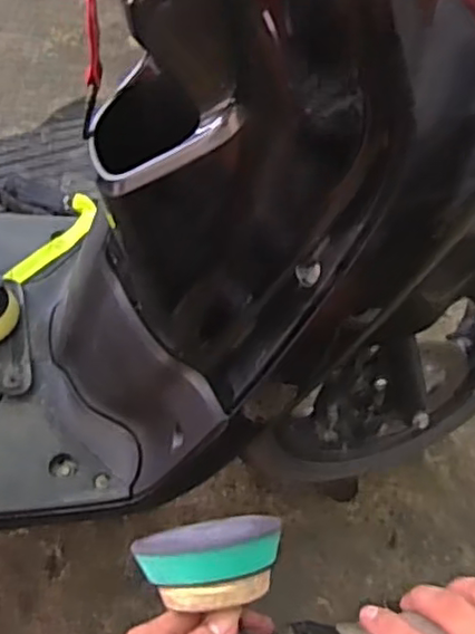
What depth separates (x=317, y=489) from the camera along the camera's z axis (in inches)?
41.04

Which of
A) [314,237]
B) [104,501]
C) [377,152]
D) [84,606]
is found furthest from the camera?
[84,606]

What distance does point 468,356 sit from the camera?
3.162 feet

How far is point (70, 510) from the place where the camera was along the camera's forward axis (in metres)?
0.664

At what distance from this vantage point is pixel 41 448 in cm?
69.3

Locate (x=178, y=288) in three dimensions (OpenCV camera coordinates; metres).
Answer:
(-0.046, -0.022, 0.530)

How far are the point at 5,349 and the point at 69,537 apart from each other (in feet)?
1.056

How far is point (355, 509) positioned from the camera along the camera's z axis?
1.038 m

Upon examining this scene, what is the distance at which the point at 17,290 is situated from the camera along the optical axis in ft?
2.653

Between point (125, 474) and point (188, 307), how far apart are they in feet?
0.744

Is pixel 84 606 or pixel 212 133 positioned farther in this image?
pixel 84 606

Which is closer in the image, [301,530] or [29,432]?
[29,432]

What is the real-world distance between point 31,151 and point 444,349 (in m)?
0.923

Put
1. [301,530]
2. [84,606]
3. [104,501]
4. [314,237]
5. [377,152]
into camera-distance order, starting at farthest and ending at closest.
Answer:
1. [301,530]
2. [84,606]
3. [104,501]
4. [314,237]
5. [377,152]

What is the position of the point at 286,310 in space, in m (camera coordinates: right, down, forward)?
(0.032, -0.005, 0.495)

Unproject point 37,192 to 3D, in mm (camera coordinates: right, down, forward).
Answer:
(-384, -237, 1299)

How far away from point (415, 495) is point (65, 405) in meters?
0.586

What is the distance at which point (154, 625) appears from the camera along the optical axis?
43.4 cm

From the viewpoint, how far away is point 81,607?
35.12 inches

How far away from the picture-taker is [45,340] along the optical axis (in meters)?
0.772

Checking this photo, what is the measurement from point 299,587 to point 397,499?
0.214 meters

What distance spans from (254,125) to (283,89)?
3.1 centimetres
